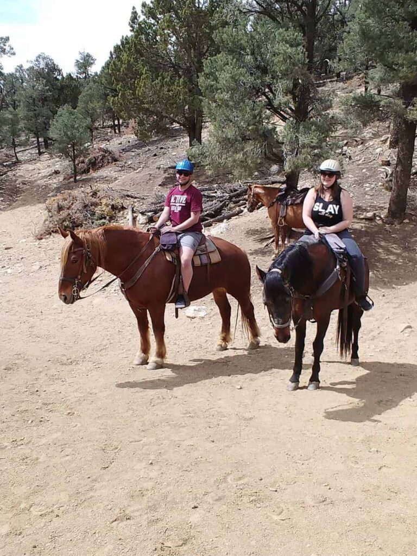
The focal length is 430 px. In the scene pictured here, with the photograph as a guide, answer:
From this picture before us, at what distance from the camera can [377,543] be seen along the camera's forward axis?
8.30ft

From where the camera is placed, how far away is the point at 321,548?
2.53 m

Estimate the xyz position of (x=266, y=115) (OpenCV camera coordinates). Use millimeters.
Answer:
(1494, -4161, 10945)

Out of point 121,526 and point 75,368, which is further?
point 75,368

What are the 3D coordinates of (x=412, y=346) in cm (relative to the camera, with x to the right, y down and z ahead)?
(308, 104, 646)

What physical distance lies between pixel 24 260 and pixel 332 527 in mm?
12192

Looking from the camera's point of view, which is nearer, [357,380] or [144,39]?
[357,380]

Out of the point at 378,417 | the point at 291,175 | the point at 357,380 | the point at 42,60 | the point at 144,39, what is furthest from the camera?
the point at 42,60

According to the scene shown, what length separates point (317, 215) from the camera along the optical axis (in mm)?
5195

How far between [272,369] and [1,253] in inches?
436

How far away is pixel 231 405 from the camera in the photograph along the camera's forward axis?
4738 millimetres

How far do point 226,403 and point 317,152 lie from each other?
287 inches

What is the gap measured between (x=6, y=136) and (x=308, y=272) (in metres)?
31.8

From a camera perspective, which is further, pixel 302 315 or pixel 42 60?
pixel 42 60

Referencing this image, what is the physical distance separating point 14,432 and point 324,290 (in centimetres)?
357

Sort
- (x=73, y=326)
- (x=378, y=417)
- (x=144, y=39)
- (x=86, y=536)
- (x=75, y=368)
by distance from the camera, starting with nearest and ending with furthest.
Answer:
(x=86, y=536) → (x=378, y=417) → (x=75, y=368) → (x=73, y=326) → (x=144, y=39)

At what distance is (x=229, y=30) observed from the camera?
34.8 feet

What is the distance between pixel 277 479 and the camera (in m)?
3.24

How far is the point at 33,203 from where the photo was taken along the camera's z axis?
21.1m

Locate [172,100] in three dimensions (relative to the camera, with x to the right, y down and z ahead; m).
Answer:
(-1.65, -8.11, 19.58)

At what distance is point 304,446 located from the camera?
3697 millimetres

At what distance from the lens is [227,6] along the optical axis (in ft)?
37.3

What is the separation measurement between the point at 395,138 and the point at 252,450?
47.7 feet
